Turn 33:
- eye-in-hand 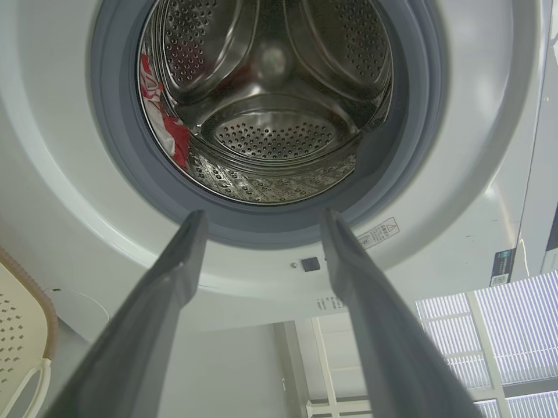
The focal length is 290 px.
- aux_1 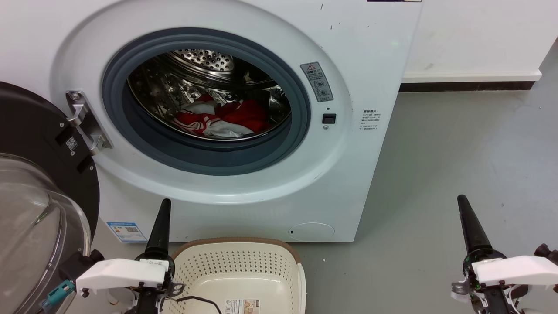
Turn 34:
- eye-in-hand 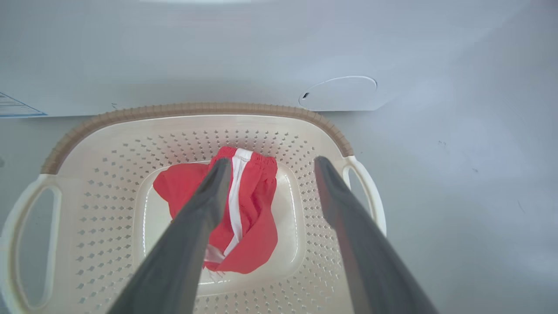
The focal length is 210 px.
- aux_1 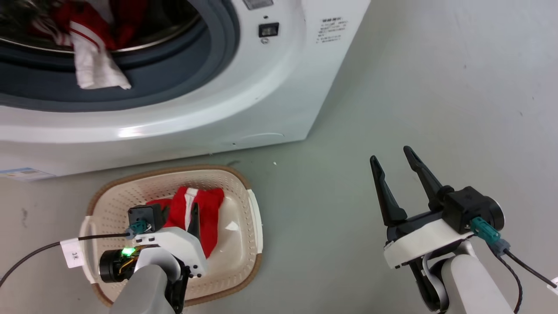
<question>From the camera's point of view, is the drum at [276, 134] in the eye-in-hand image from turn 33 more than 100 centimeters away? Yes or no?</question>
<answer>no</answer>
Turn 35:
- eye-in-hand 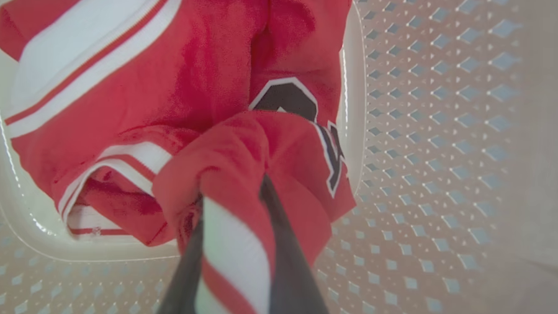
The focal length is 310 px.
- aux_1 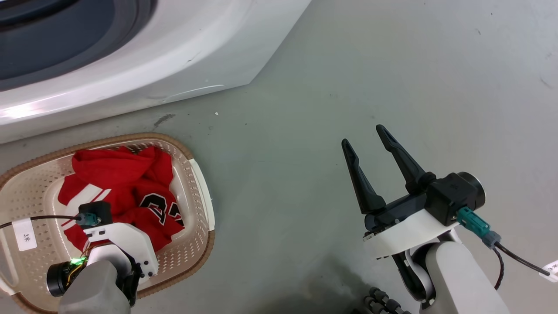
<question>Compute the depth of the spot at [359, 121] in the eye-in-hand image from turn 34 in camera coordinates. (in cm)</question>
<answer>The depth is 42.7 centimeters.</answer>
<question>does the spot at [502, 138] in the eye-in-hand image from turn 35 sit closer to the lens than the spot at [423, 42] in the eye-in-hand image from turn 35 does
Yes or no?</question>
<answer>yes</answer>
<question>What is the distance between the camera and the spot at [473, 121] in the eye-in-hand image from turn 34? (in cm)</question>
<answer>Around 48.0 centimeters.</answer>
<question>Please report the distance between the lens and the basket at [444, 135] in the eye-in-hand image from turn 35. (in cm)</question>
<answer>It's roughly 18.0 centimeters from the lens.</answer>
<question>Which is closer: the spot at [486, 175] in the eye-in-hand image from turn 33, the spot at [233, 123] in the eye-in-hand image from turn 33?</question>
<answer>The spot at [486, 175] in the eye-in-hand image from turn 33.</answer>
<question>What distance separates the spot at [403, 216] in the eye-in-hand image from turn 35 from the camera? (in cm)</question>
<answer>The camera is 20.1 centimeters from the spot at [403, 216] in the eye-in-hand image from turn 35.</answer>
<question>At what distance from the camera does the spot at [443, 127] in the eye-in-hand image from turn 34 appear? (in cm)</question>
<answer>The depth is 45.9 centimeters.</answer>
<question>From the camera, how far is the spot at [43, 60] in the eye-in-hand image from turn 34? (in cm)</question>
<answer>About 20.7 centimeters from the camera.</answer>
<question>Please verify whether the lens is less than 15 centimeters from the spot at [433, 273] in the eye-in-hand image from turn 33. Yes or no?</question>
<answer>no</answer>
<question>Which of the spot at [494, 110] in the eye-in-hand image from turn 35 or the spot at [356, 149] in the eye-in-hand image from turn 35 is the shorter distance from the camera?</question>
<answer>The closer one is the spot at [494, 110] in the eye-in-hand image from turn 35.</answer>
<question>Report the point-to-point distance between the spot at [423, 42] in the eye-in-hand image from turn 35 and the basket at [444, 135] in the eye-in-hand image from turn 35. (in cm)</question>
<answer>5.4 centimeters</answer>
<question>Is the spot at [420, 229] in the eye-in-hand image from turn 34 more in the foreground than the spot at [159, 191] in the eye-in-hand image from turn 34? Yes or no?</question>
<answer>no</answer>
